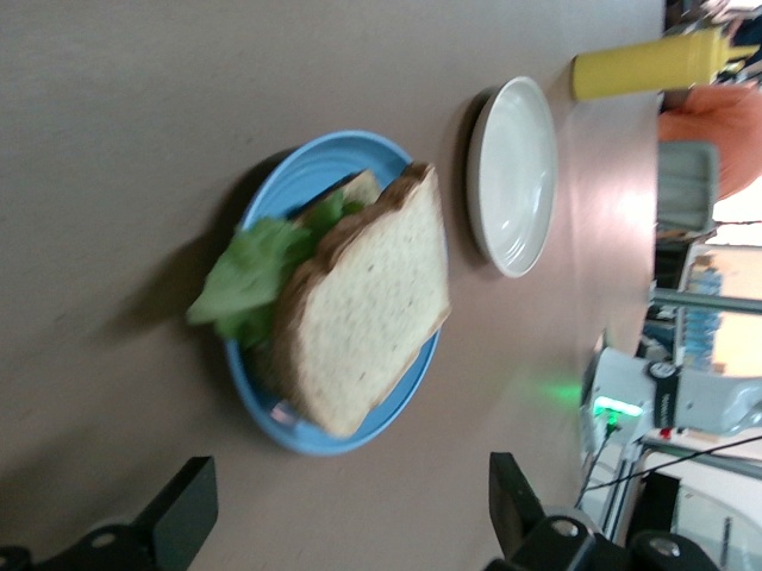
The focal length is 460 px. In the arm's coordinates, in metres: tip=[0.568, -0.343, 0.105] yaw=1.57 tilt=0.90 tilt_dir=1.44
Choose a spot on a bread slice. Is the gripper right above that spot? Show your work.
Bread slice: at (361, 306)
Spot straight below the gripper: (191, 389)
Gap right in the image: about 0.062 m
Gap up in the image: about 0.040 m
Image right, in the arm's axes = (cos(yaw), sin(yaw)) = (cos(1.57), sin(1.57)) = (0.001, 1.000)
Image up, in the arm's axes = (-sin(yaw), cos(yaw)) = (-1.000, 0.001)
Move = gap right * image right + gap up * image up = 0.062 * (0.001, 1.000) + 0.040 * (-1.000, 0.001) = (-0.040, 0.062) m
New position = tip + move = (0.568, -0.343) + (-0.040, 0.062) = (0.528, -0.281) m
Distance to move = sqrt((-0.040)^2 + 0.062^2) = 0.074 m
Lined up (within 0.02 m)? 0.074 >= 0.02, so no
